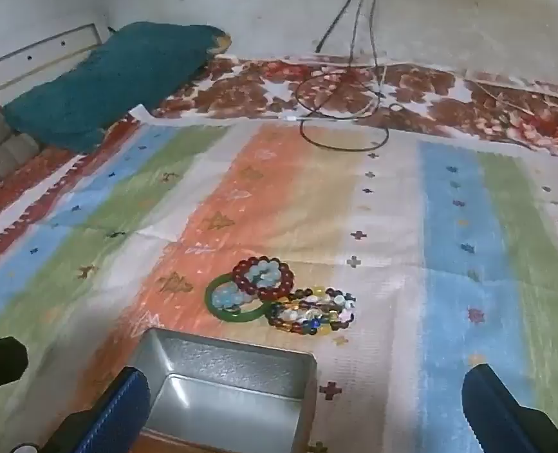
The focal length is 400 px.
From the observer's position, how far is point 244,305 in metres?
0.410

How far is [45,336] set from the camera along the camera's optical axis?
37.5 centimetres

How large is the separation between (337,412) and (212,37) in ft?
3.668

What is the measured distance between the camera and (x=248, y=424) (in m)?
0.292

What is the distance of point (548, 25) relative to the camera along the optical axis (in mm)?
783

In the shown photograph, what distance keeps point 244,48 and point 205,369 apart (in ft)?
3.477

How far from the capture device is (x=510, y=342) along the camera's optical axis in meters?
0.340

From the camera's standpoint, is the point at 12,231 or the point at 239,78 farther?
the point at 239,78

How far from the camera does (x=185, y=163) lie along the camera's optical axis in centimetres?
69.4

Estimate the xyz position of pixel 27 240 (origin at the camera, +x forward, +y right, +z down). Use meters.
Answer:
(0.536, -0.398, 0.013)

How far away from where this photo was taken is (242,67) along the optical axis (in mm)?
1084

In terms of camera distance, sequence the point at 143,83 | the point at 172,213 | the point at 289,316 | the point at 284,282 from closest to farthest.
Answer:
the point at 289,316
the point at 284,282
the point at 172,213
the point at 143,83

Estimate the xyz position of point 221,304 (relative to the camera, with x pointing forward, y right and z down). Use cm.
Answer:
(41.2, -6.1, 8.2)

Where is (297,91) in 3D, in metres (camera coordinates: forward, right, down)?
(0.941, 0.040, -0.334)

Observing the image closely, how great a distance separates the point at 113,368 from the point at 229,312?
0.133 metres

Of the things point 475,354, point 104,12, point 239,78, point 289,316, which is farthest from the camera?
point 104,12

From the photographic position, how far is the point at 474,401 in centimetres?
9.6

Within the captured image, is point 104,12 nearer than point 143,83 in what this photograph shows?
No

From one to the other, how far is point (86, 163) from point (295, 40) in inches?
27.03

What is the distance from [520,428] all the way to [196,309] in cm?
36.7

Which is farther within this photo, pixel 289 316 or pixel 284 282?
pixel 284 282

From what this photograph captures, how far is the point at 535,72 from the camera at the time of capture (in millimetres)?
870

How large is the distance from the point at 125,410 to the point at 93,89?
0.960m
